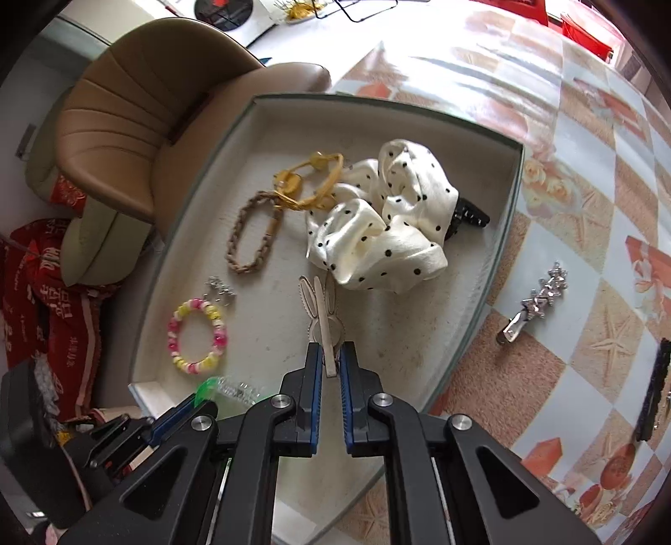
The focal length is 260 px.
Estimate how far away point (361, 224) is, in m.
0.099
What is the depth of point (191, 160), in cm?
44.1
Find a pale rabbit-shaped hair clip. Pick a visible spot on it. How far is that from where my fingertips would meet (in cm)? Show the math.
Where the fingertips would meet: at (330, 357), depth ≈ 12.9 cm
Pale rabbit-shaped hair clip: at (318, 299), depth ≈ 13.6 cm
Forward = object depth - fingertip depth = 13.6 - 12.9 = 0.7 cm
Right of the fingertips ≈ -0.7 cm
Down from the fingertips ≈ -2.9 cm
Distance = √(forward² + right² + down²) = √(0.7² + (-0.7)² + (-2.9)²) = 3.1 cm
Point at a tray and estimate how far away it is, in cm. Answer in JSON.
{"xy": [411, 337], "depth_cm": 13.5}
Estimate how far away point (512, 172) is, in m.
0.112
